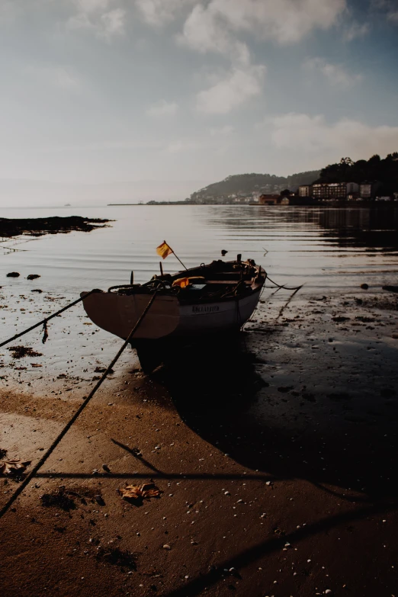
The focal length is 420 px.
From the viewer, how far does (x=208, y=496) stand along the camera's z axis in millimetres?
6168

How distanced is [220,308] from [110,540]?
7.23 metres

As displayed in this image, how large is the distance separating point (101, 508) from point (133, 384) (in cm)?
447

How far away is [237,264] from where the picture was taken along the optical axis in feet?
61.8

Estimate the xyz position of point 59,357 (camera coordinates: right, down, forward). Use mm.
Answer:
(-4093, 1718, 12180)

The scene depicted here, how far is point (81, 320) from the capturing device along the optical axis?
53.4 ft

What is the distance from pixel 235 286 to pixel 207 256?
23.7 metres

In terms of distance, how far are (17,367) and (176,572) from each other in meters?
7.98

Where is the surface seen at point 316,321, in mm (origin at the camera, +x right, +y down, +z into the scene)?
(4516, 883, 16062)

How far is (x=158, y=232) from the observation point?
230 feet

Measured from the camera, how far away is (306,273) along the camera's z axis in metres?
28.0

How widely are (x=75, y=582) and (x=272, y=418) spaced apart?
477 cm

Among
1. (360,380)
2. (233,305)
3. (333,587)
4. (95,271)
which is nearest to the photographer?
(333,587)

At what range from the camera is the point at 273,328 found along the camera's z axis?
15289 mm

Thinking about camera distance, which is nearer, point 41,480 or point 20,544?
point 20,544

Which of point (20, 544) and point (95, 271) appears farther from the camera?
point (95, 271)

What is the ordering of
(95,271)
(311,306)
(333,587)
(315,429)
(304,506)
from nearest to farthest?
(333,587) < (304,506) < (315,429) < (311,306) < (95,271)

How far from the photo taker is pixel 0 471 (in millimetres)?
6688

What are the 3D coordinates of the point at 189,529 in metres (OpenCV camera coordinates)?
(-0.13, 3.08, 5.55)

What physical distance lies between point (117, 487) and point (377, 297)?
1694cm

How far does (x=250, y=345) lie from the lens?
527 inches

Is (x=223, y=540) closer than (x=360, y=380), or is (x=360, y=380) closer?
(x=223, y=540)

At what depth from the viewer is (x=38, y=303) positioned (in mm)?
19203
